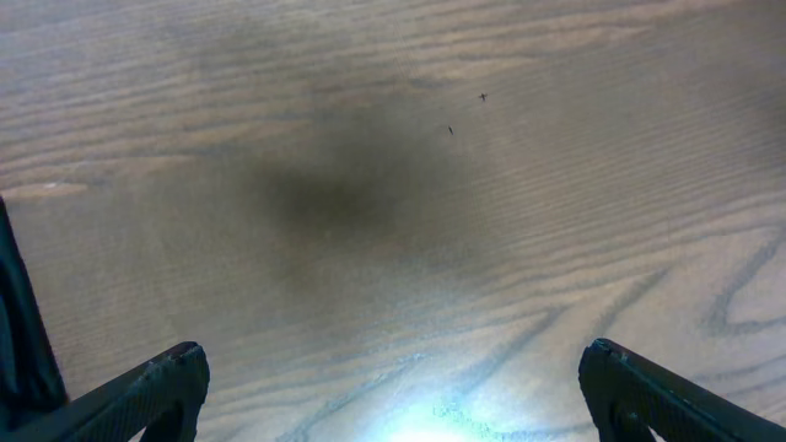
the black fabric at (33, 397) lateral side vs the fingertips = left
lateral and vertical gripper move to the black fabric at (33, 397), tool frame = 206 millimetres to the left, 117 millimetres down
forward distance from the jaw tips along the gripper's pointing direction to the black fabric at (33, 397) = 88 millimetres
